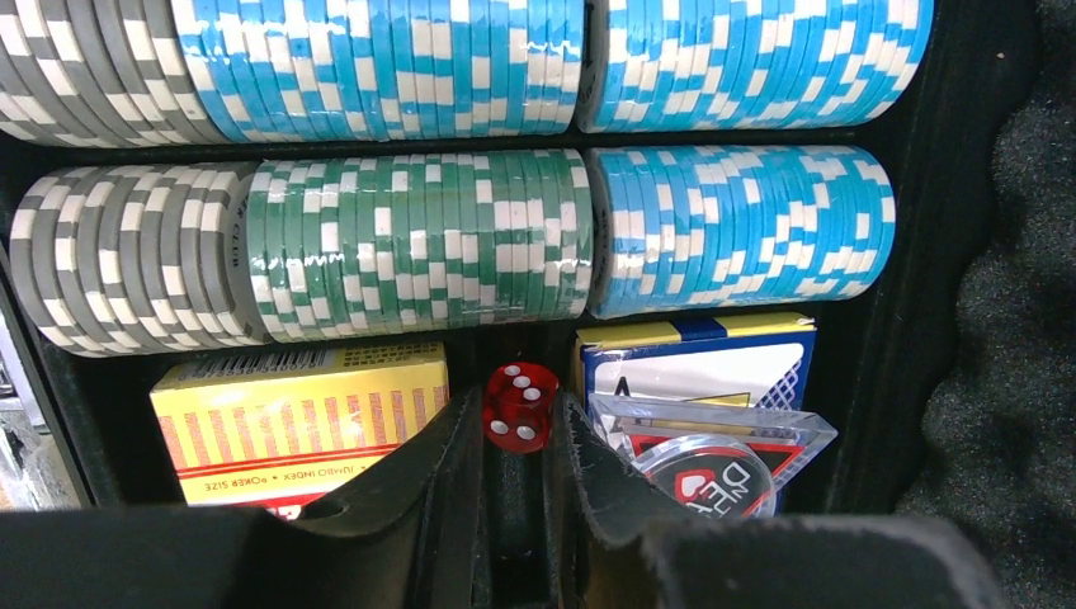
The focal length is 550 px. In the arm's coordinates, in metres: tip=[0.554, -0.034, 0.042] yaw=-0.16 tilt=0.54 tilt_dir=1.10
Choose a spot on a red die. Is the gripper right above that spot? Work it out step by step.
Red die: at (519, 406)
Where the gripper would land: (517, 398)
Gap right in the picture ≈ -0.002 m
Gap up in the picture ≈ 0.004 m
Picture right, in the arm's axes = (cos(yaw), sin(yaw)) = (cos(-0.16), sin(-0.16)) = (0.987, -0.159)
Picture up, in the arm's axes = (-sin(yaw), cos(yaw)) = (0.159, 0.987)
Move = gap right × picture right + gap up × picture up = -0.002 × (0.987, -0.159) + 0.004 × (0.159, 0.987) = (-0.001, 0.004) m
Target = tip + move = (0.554, -0.034) + (-0.001, 0.004) = (0.553, -0.030) m
Length of the move = √((-0.001)² + 0.004²) = 0.004 m
Lined up (within 0.02 m)? 0.004 < 0.02, so yes
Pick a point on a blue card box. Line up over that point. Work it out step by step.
Blue card box: at (694, 362)
Where the gripper would land: (517, 398)
Gap right in the picture ≈ 0.045 m
Gap up in the picture ≈ 0.012 m
Picture right, in the arm's axes = (cos(yaw), sin(yaw)) = (cos(-0.16), sin(-0.16)) = (0.987, -0.159)
Picture up, in the arm's axes = (-sin(yaw), cos(yaw)) = (0.159, 0.987)
Move = gap right × picture right + gap up × picture up = 0.045 × (0.987, -0.159) + 0.012 × (0.159, 0.987) = (0.046, 0.005) m
Target = tip + move = (0.554, -0.034) + (0.046, 0.005) = (0.600, -0.029) m
Length of the move = √(0.046² + 0.005²) = 0.046 m
Lined up before the move (within 0.02 m)? 0.046 ≥ 0.02, so no
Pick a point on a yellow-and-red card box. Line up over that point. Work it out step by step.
Yellow-and-red card box: at (298, 406)
Where the gripper would land: (517, 398)
Gap right in the picture ≈ -0.054 m
Gap up in the picture ≈ 0.007 m
Picture right, in the arm's axes = (cos(yaw), sin(yaw)) = (cos(-0.16), sin(-0.16)) = (0.987, -0.159)
Picture up, in the arm's axes = (-sin(yaw), cos(yaw)) = (0.159, 0.987)
Move = gap right × picture right + gap up × picture up = -0.054 × (0.987, -0.159) + 0.007 × (0.159, 0.987) = (-0.052, 0.015) m
Target = tip + move = (0.554, -0.034) + (-0.052, 0.015) = (0.502, -0.019) m
Length of the move = √((-0.052)² + 0.015²) = 0.054 m
Lined up before the move (within 0.02 m)? 0.054 ≥ 0.02, so no
